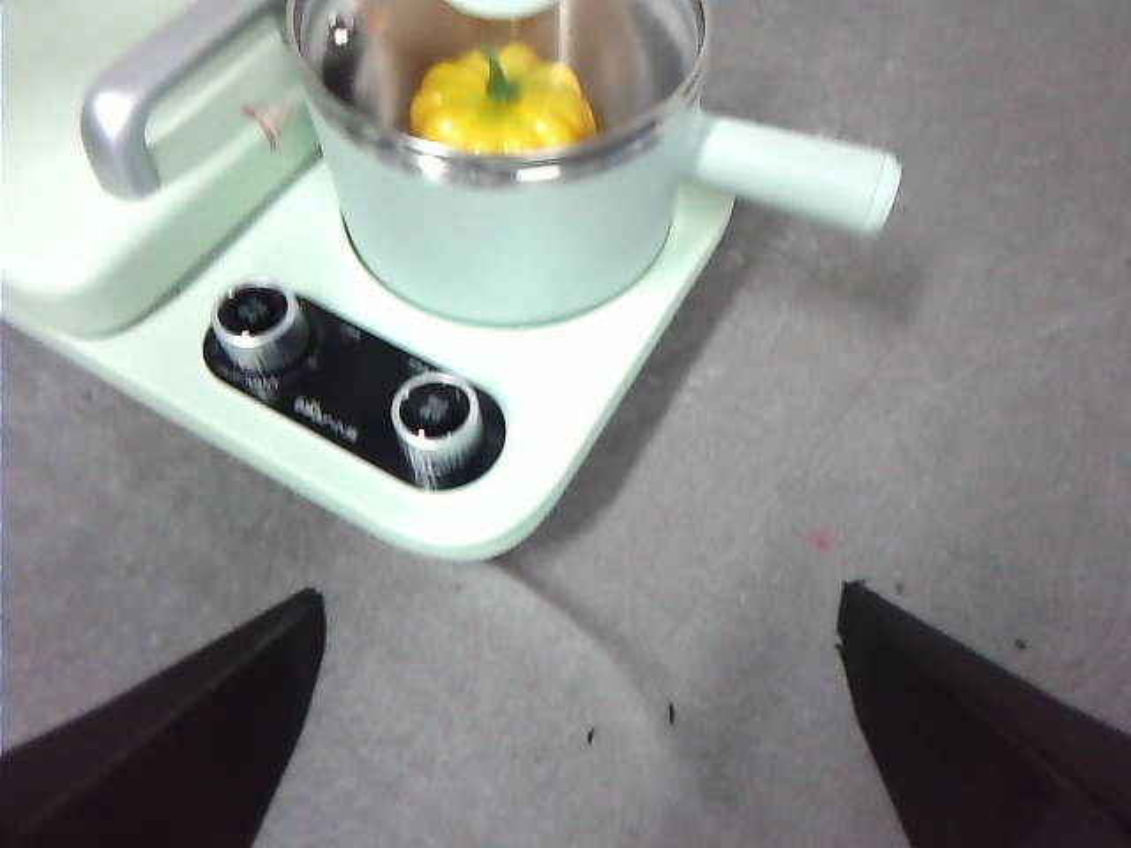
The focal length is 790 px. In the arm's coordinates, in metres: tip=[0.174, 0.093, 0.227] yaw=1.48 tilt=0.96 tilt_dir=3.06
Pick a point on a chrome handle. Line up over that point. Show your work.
Chrome handle: at (124, 96)
Spot straight below the gripper: (584, 813)
Offset right in the image ≈ -0.175 m
Offset up in the image ≈ 0.226 m
Image right, in the arm's axes = (cos(yaw), sin(yaw)) = (cos(1.48), sin(1.48)) = (0.091, 0.996)
Image up, in the arm's axes = (-sin(yaw), cos(yaw)) = (-0.996, 0.091)
Move = offset right × image right + offset up × image up = -0.175 × (0.091, 0.996) + 0.226 × (-0.996, 0.091) = (-0.241, -0.154) m
Goal = tip + move = (0.174, 0.093) + (-0.241, -0.154) = (-0.067, -0.061) m
Distance to move = √((-0.241)² + (-0.154)²) = 0.286 m
Already lined up (within 0.02 m)? 0.286 ≥ 0.02, so no
